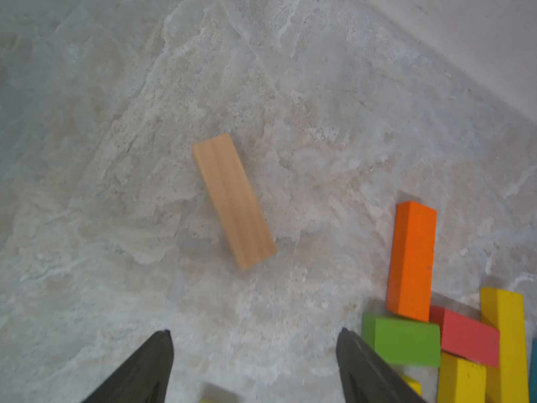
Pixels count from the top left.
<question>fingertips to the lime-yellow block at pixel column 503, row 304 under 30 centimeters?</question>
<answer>yes</answer>
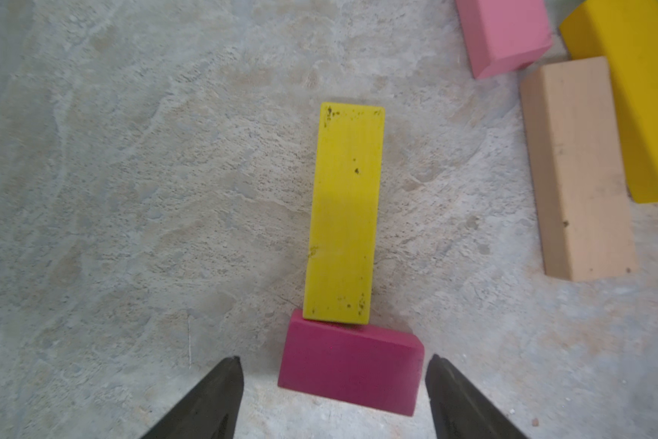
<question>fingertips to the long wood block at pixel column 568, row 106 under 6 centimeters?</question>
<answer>no</answer>
